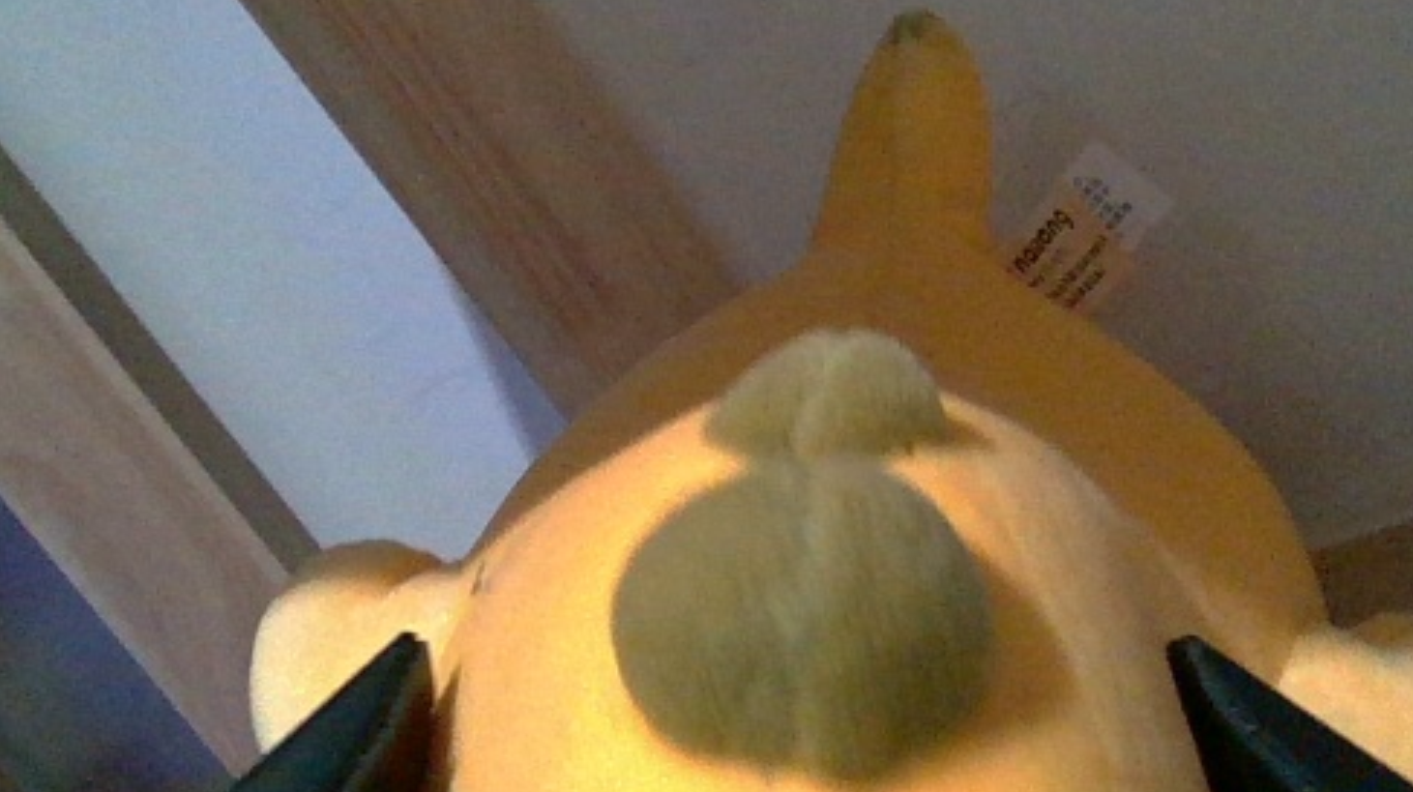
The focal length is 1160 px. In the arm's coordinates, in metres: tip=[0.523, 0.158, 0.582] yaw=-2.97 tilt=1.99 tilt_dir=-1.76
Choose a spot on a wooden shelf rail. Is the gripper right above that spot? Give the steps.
Wooden shelf rail: at (375, 36)
Where the gripper would land: (779, 679)
Error right in the image: about 0.006 m (measured parallel to the ground, though from here the point appears left of the landing spot)
Error up in the image: about 0.176 m
Image right, in the arm's axes = (cos(yaw), sin(yaw)) = (cos(-2.97), sin(-2.97)) = (-0.985, -0.171)
Image up, in the arm's axes = (-sin(yaw), cos(yaw)) = (0.171, -0.985)
Move = error right * image right + error up * image up = 0.006 * (-0.985, -0.171) + 0.176 * (0.171, -0.985) = (0.024, -0.174) m
Target = tip + move = (0.523, 0.158) + (0.024, -0.174) = (0.547, -0.016) m
Length of the move = sqrt(0.024^2 + (-0.174)^2) = 0.176 m
Lined up (within 0.02 m)? 0.176 >= 0.02, so no
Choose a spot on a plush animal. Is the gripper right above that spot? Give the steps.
Plush animal: at (837, 703)
Where the gripper would land: (779, 679)
Error right in the image: about 0.004 m
Error up in the image: about -0.030 m
Image right, in the arm's axes = (cos(yaw), sin(yaw)) = (cos(-2.97), sin(-2.97)) = (-0.985, -0.171)
Image up, in the arm's axes = (-sin(yaw), cos(yaw)) = (0.171, -0.985)
Move = error right * image right + error up * image up = 0.004 * (-0.985, -0.171) + (-0.030) * (0.171, -0.985) = (-0.009, 0.029) m
Target = tip + move = (0.523, 0.158) + (-0.009, 0.029) = (0.514, 0.187) m
Length of the move = sqrt((-0.009)^2 + 0.029^2) = 0.030 m
Lined up (within 0.02 m)? 0.030 >= 0.02, so no
